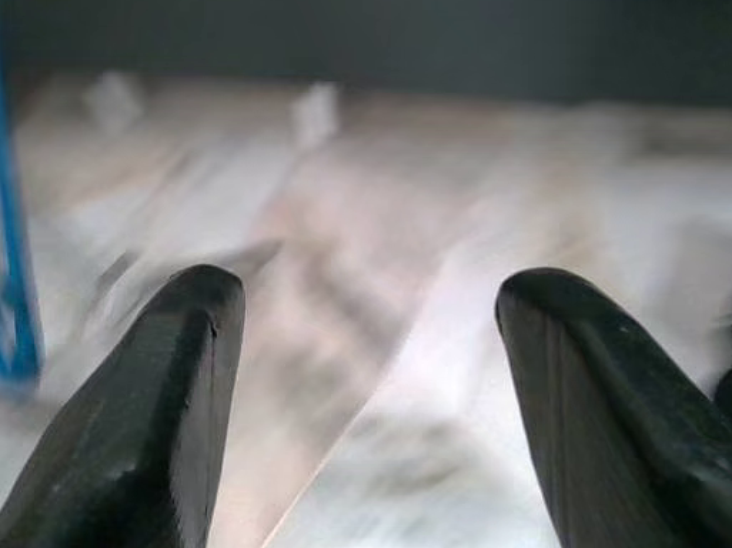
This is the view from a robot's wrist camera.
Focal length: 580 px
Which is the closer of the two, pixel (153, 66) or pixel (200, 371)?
Pixel (200, 371).

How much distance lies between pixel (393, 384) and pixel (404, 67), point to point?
17.9 inches.

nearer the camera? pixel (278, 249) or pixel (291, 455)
Pixel (291, 455).

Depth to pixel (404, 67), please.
32.2 inches.

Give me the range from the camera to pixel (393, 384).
33.2 inches.

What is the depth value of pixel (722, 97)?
32.5 inches.

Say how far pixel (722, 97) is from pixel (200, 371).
37.6 inches.

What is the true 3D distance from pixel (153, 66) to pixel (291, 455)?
23.6 inches.

